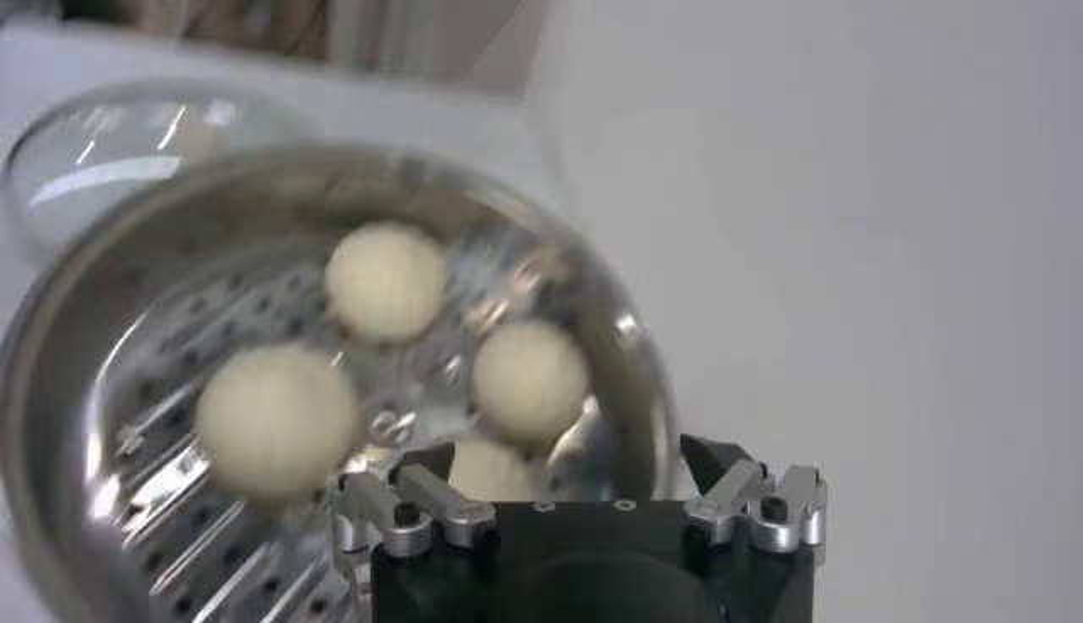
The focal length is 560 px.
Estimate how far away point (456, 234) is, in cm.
38.2
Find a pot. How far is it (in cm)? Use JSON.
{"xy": [51, 358], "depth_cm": 22.6}
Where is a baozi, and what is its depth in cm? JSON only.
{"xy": [276, 419], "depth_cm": 25.6}
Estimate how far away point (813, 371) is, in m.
0.457
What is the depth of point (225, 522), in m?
0.258
